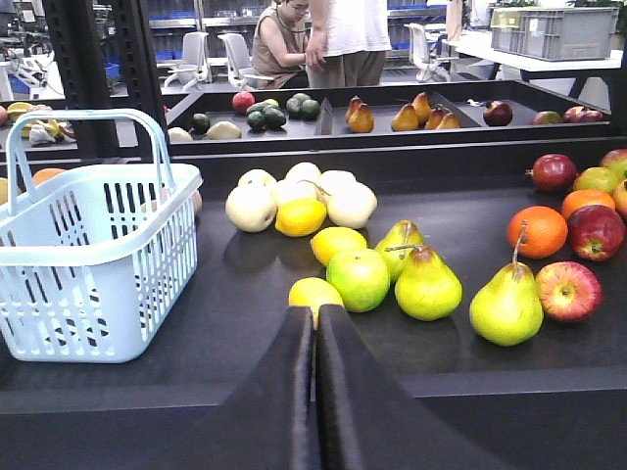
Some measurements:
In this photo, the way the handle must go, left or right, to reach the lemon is right.
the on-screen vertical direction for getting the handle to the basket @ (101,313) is down
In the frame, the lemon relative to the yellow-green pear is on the left.
